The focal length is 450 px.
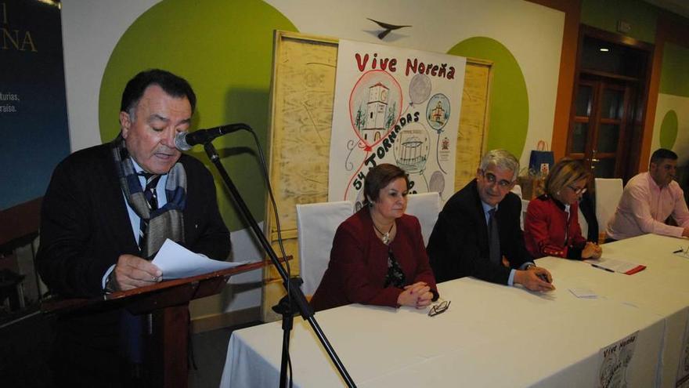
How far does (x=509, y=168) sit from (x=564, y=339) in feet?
3.01

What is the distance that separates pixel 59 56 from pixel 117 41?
316mm

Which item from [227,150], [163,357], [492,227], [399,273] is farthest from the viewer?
[227,150]

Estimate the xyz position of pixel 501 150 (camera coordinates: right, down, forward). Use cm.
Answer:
(79, -22, 229)

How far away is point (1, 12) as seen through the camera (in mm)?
2059

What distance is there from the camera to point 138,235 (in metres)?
1.38

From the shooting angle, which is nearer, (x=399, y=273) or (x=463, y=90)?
(x=399, y=273)

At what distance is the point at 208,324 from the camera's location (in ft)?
10.1

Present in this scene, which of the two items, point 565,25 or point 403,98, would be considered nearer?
point 403,98

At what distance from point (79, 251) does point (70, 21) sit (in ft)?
5.41

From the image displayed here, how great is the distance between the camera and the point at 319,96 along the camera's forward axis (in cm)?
302

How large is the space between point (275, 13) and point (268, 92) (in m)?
0.52

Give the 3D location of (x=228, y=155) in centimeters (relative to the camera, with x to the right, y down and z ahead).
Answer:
(-76, -25, 298)

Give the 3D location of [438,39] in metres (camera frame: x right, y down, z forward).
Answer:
(0.82, -1.35, 3.97)

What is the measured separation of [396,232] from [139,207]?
109cm

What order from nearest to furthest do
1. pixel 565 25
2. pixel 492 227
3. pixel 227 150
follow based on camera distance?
pixel 492 227 → pixel 227 150 → pixel 565 25

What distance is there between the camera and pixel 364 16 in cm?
346

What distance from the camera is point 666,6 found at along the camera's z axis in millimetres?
6109

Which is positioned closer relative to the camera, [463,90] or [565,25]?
[463,90]

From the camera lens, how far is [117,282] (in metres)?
1.04

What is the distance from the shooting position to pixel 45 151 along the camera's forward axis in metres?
2.29

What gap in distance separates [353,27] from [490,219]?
188 centimetres

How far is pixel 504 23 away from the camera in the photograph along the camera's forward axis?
14.8 ft
